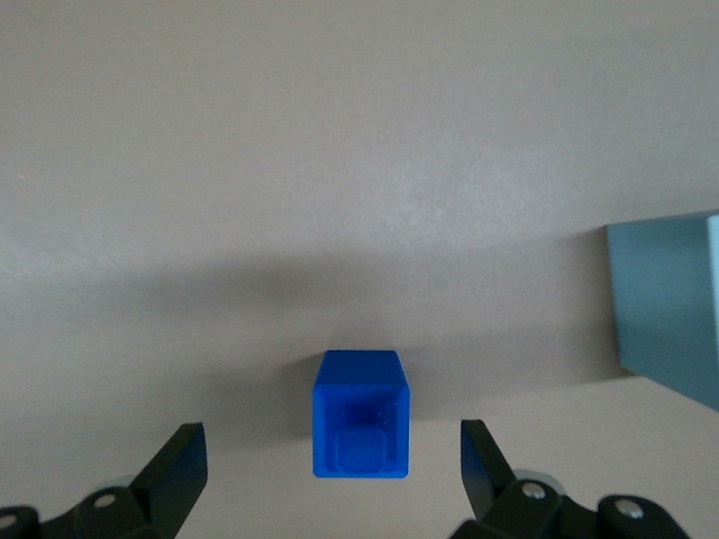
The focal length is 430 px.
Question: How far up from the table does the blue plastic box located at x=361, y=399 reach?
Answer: 7.4 cm

